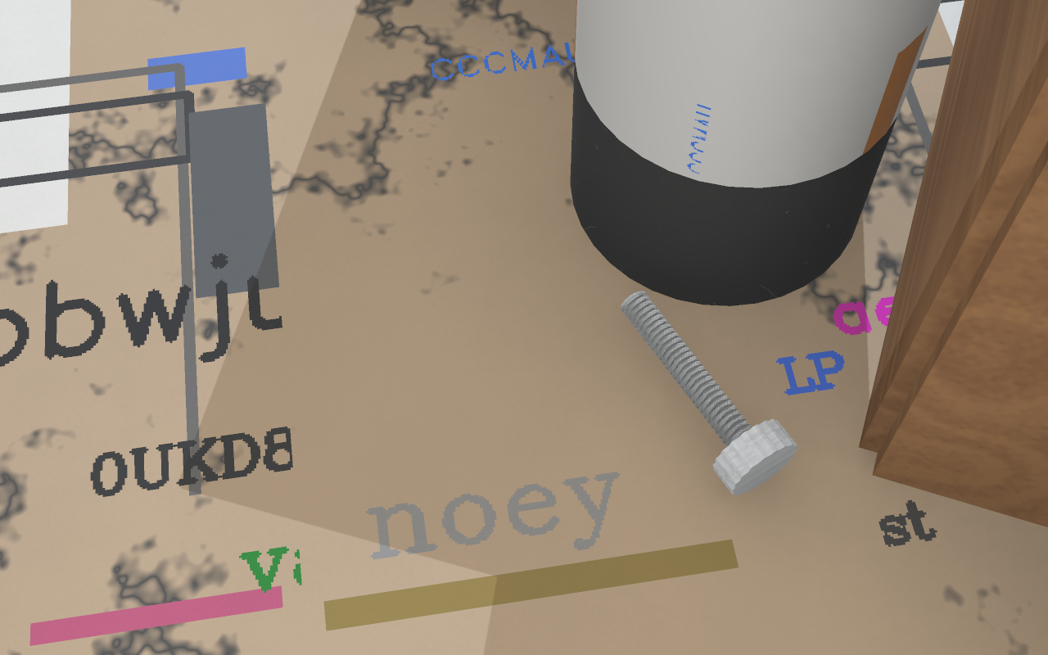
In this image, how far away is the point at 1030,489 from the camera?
0.749 ft

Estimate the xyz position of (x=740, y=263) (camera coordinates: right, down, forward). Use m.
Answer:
(0.040, -0.012, 0.247)

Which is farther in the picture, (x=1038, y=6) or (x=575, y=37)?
(x=575, y=37)

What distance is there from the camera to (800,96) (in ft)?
0.672

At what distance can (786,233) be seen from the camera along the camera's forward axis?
0.240 meters

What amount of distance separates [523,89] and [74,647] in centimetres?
14.4

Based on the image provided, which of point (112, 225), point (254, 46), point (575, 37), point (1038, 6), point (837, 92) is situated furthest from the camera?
point (254, 46)

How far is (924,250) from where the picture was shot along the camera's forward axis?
0.231 meters

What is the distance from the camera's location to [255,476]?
0.244 metres

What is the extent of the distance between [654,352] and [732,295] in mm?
21

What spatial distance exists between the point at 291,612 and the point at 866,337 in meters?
0.119

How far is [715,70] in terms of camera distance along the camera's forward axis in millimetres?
202

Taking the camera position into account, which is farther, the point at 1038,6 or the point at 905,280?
the point at 905,280

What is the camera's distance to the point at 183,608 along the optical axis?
0.232 m

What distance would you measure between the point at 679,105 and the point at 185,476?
11.2cm

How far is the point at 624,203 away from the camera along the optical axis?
24.5cm

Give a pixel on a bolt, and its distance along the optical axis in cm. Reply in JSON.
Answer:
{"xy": [743, 442], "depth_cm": 23.2}

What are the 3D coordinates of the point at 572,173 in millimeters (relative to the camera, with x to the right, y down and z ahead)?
(10, -31, 267)
